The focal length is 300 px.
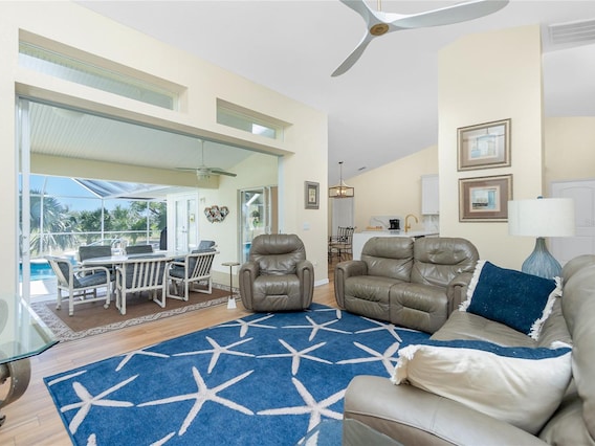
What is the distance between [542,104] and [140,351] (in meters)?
4.84

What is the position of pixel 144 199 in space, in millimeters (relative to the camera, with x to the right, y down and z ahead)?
(-4809, -738, 9229)

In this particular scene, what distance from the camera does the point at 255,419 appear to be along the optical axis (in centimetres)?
176

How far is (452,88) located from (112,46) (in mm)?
3948

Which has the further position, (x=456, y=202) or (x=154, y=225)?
(x=154, y=225)

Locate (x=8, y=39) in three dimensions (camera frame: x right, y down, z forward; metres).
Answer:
(-2.37, -1.51, 2.38)

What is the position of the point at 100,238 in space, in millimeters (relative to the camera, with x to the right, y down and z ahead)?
(-5227, 400, 7760)

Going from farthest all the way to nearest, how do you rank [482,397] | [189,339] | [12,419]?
[189,339] → [12,419] → [482,397]

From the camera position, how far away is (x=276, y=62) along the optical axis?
393cm

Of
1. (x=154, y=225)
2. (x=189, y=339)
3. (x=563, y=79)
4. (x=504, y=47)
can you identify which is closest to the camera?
(x=189, y=339)

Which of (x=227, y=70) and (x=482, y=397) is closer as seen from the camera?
(x=482, y=397)

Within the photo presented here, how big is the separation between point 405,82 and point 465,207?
7.39 feet

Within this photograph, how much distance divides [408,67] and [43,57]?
170 inches

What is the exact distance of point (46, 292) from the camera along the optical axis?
4855 mm

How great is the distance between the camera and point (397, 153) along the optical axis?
843 centimetres

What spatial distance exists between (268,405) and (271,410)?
55 millimetres

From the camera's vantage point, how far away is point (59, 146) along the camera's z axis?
5284mm

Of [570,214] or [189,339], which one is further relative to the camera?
[189,339]

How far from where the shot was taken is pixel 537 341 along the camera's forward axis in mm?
1761

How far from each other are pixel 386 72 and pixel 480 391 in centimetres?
446

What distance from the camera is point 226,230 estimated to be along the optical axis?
24.5 ft

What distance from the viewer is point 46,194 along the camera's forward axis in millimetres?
6507

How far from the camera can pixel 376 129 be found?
6.65m
